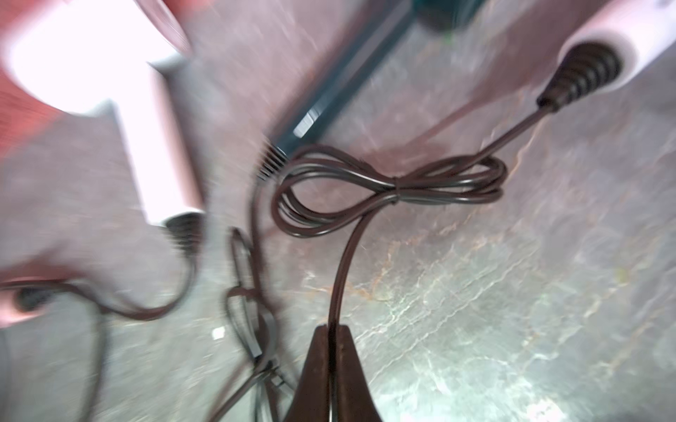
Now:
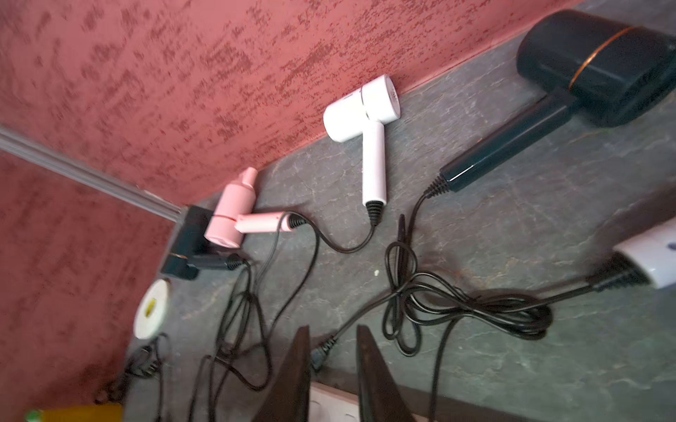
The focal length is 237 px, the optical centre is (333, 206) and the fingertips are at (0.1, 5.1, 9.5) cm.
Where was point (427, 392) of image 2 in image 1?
out of view
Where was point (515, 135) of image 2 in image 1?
[356, 57]
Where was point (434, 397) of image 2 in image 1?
out of view
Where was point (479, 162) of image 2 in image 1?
[322, 107]
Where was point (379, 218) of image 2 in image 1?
[197, 240]
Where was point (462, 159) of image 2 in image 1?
[297, 107]
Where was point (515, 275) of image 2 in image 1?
[402, 266]
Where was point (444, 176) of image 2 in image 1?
[278, 141]
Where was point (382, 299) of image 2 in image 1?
[244, 385]
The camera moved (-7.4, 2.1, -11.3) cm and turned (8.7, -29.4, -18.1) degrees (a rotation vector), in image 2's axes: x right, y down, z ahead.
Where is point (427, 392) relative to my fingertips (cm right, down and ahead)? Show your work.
In image 1: out of view, so can't triangulate
Depth by eye ≈ 22.4 cm
Right of the camera ≈ 8.9 cm
Down from the camera ≈ 16.4 cm
Offset = (right, down, depth) - fingertips = (8.9, 16.4, 22.4) - (0.1, 5.1, 9.5) = (8.8, 11.3, 12.9) cm
Between the fingers? no
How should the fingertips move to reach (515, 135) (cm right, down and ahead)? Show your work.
In image 1: (356, 57)
Lens distortion: small, but non-square pixels can throw off triangulation
Depth by eye ≈ 24.4 cm
Right of the camera ≈ 18.7 cm
Down from the camera ≈ -6.9 cm
Offset = (right, down, depth) - fingertips = (18.7, -6.9, 24.4) - (0.1, 5.1, 9.5) = (18.6, -12.0, 14.9) cm
Between the fingers? no
